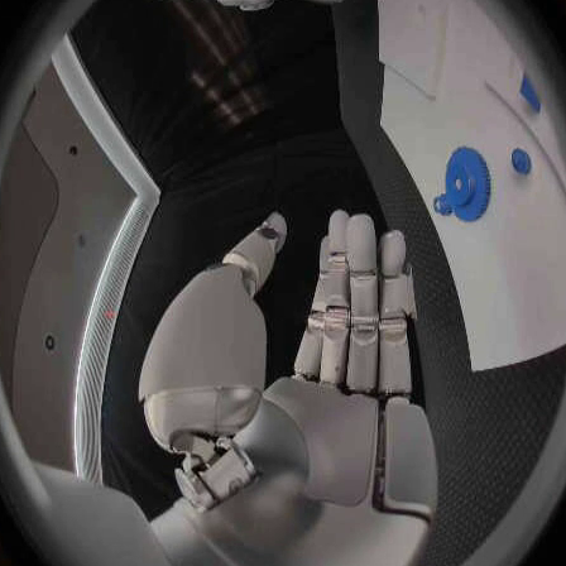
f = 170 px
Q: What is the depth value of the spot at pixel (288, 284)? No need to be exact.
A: It's roughly 741 mm from the lens.
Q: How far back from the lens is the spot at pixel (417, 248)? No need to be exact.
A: I'd say 239 mm.
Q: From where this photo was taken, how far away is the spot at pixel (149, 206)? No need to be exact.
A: Estimated at 1307 mm.
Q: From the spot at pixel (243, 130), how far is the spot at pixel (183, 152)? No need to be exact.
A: roughly 556 mm
